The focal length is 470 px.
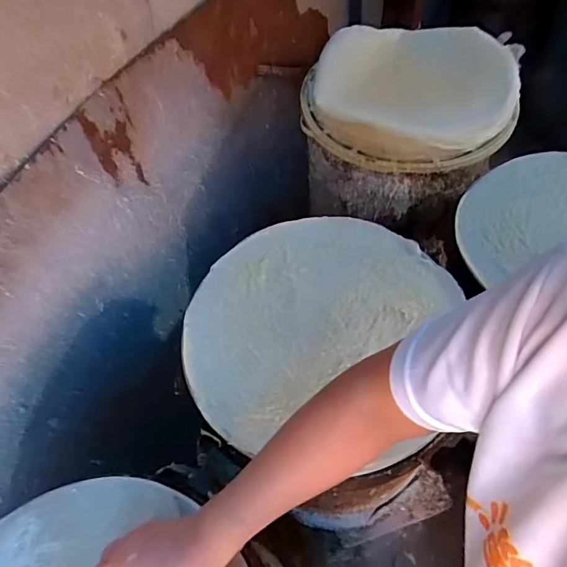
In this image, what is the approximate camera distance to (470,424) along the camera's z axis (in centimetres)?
32.0

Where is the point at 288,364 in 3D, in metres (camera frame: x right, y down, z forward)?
(0.007, 0.104, 0.597)

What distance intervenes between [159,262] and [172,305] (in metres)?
0.12

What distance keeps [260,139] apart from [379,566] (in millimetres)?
1116

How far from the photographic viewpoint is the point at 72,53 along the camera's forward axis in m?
0.73

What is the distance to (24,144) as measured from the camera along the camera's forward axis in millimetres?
703

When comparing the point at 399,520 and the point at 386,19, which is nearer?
the point at 399,520

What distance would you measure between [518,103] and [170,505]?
872 millimetres

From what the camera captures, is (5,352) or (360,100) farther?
(360,100)

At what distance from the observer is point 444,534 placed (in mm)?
1250

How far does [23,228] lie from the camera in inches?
27.24

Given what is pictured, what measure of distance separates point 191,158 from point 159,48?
0.23m

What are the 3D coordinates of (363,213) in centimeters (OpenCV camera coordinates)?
(14.9, -13.0, 86.7)

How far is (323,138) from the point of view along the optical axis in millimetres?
869

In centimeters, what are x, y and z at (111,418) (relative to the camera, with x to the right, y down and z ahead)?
(-35.2, 27.6, 95.3)

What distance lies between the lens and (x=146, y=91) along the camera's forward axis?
845 mm

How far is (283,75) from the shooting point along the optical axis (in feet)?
3.47

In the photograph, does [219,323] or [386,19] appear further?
[386,19]

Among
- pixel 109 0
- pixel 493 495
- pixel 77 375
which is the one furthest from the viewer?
pixel 77 375

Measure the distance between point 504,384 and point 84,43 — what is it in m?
0.78

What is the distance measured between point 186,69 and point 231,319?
0.55 m

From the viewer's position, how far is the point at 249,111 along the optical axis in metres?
1.07

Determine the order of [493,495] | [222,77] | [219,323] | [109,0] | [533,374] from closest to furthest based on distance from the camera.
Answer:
[533,374] → [493,495] → [219,323] → [109,0] → [222,77]
